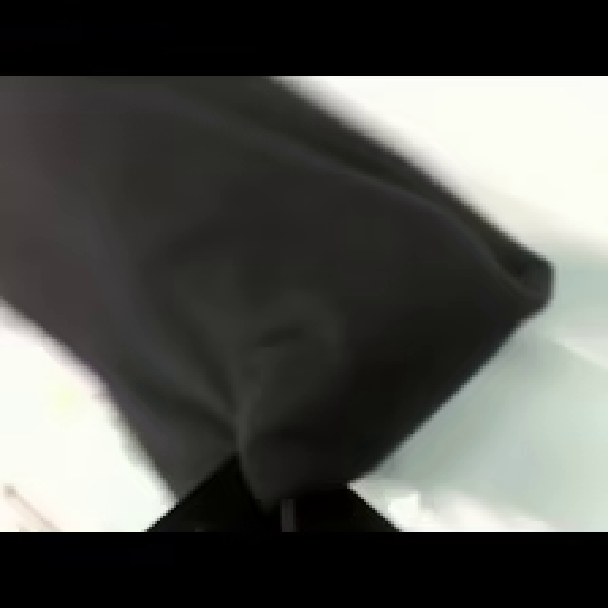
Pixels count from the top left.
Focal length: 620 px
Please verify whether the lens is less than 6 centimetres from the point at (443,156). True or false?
False.

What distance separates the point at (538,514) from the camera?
Close to 17.3 centimetres.

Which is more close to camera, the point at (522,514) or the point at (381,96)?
The point at (381,96) is the nearer one.

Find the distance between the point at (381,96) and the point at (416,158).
About 1.8 centimetres.

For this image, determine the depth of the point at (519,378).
Somewhere near 16.2 centimetres.

